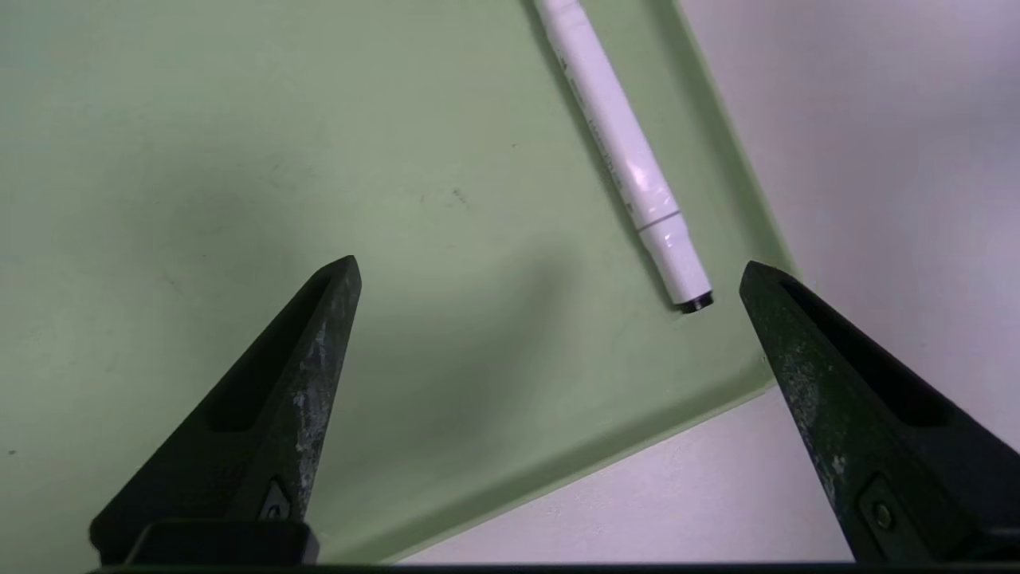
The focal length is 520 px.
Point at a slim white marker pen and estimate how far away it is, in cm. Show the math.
Location: (617, 151)
Opposite edges: (603, 161), (647, 141)
Size in pixels = √((647 - 603)² + (161 - 141)²) = 48 px
True size ≈ 1.8 cm
Distance from the camera = focal length · true size / size in pixels = 520 · 1.8 / 48 = 19.5 cm
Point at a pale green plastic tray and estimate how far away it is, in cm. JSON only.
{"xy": [238, 159], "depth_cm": 19.4}
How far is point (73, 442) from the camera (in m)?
0.182
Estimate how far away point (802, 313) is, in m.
0.099
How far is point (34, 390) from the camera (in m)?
0.182
